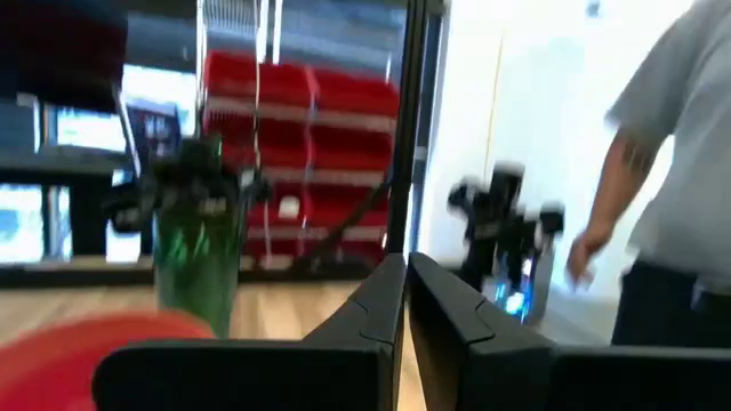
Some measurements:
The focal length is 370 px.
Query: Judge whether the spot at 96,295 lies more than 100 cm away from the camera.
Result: No
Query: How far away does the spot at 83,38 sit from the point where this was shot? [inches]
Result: About 48.9 in
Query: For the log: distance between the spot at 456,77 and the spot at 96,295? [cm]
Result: About 237.2 cm
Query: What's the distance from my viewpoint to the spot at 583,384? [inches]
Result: About 1.4 in
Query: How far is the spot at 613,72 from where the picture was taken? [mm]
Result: About 2459 mm
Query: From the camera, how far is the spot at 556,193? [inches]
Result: About 104.0 in
